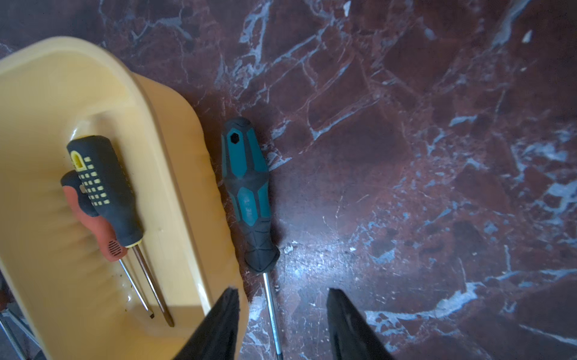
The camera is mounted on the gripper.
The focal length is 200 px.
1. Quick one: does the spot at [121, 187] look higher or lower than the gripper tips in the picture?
The spot at [121, 187] is higher in the picture.
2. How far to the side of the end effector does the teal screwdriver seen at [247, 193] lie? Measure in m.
Best guess: 0.024 m to the left.
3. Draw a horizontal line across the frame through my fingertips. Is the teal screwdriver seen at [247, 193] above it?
Yes.
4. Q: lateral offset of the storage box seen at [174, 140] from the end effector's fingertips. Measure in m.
Approximately 0.064 m to the left.
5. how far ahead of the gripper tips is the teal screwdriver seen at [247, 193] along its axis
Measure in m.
0.058 m from the fingertips.
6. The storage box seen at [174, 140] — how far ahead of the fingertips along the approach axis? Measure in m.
Approximately 0.053 m.
